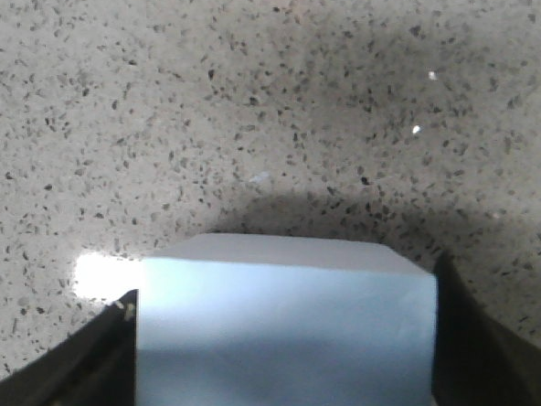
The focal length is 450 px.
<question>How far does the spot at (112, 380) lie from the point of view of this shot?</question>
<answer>Approximately 9.1 centimeters.</answer>
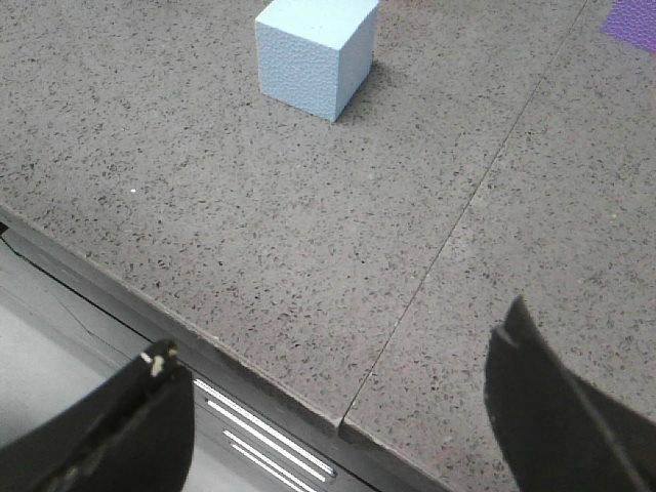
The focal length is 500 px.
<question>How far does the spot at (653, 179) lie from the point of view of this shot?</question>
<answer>Approximately 33.7 centimeters.</answer>
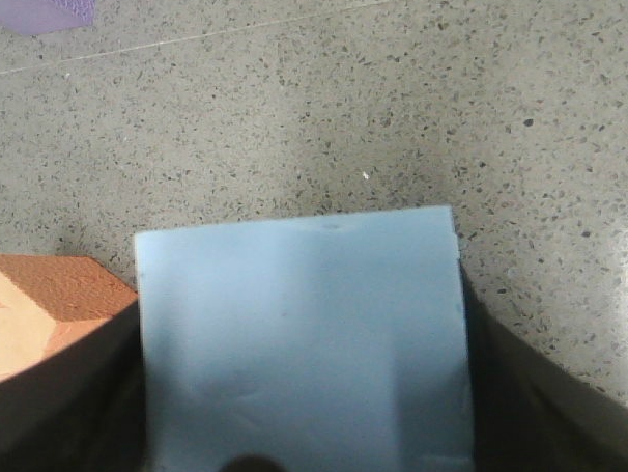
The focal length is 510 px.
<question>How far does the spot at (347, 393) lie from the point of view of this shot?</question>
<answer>Approximately 8.8 centimeters.</answer>
